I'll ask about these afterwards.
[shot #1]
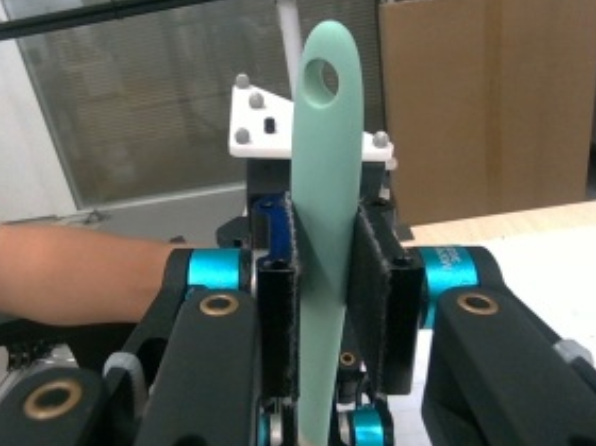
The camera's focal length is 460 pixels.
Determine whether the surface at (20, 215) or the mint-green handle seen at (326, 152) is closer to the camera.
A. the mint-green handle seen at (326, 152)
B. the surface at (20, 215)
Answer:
A
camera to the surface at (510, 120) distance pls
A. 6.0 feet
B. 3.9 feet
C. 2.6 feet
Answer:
A
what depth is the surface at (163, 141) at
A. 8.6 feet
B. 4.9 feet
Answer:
A
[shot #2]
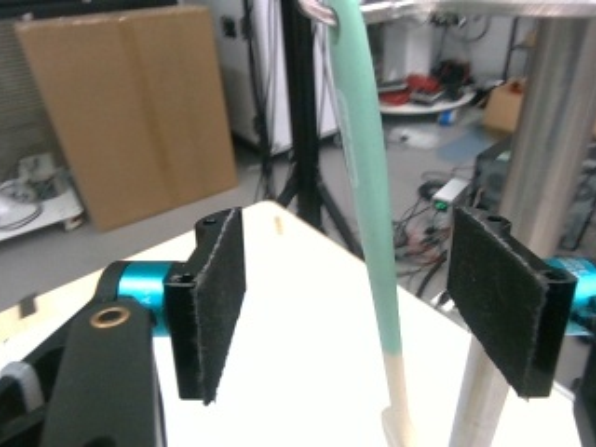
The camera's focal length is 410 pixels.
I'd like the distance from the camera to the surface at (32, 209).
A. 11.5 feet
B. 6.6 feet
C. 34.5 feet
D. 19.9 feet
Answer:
B
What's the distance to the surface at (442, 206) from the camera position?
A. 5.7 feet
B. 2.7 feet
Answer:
A
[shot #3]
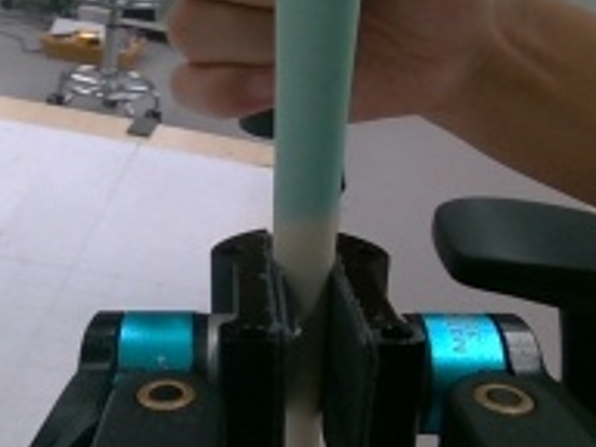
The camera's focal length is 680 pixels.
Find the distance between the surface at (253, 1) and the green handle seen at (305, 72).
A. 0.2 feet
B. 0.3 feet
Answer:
B
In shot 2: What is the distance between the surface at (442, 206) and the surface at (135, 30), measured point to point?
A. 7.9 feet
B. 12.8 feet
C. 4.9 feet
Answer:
C
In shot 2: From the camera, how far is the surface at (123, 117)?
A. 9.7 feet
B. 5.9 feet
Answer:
B
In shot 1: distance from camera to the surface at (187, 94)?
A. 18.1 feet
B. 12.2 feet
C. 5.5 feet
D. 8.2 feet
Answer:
D
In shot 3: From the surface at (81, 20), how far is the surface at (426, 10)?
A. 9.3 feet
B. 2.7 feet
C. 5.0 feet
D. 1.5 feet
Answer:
A
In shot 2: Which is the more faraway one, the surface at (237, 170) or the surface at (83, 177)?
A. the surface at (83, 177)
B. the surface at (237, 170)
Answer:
B
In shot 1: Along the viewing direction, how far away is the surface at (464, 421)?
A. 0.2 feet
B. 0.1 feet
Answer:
A
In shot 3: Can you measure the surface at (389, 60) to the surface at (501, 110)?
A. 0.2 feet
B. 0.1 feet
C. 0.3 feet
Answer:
A
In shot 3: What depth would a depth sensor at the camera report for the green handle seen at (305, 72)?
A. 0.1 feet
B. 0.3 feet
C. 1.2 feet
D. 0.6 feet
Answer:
B
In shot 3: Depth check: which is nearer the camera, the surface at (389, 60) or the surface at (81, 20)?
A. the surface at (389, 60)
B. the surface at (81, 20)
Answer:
A
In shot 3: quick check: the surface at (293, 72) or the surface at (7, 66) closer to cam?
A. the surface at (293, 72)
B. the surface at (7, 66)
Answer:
A
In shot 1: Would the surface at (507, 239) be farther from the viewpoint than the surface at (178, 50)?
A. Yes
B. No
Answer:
B
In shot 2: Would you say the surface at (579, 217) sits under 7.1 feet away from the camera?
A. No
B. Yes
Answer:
B
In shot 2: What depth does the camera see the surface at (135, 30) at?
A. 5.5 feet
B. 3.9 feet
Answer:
A
